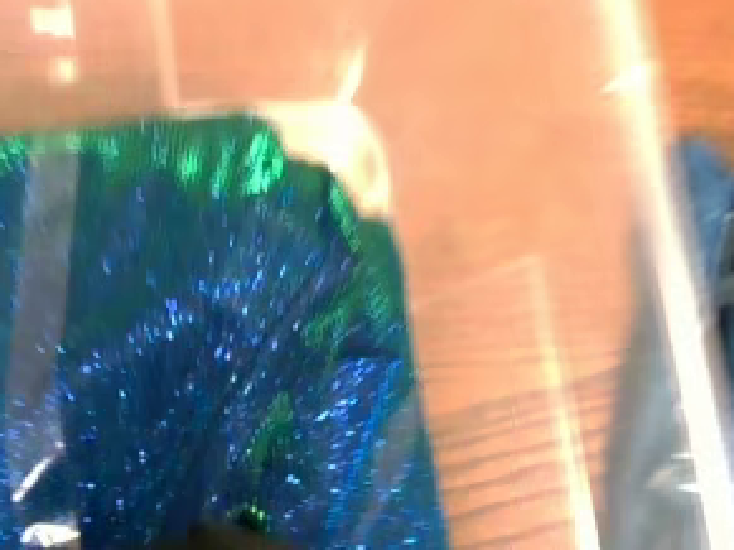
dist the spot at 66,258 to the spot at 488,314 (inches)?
About 5.8 inches.
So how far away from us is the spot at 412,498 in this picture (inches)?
About 8.8 inches.
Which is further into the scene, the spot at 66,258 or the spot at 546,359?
The spot at 546,359.
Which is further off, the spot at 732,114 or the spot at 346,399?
The spot at 732,114.
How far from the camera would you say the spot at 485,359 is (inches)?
About 11.4 inches.
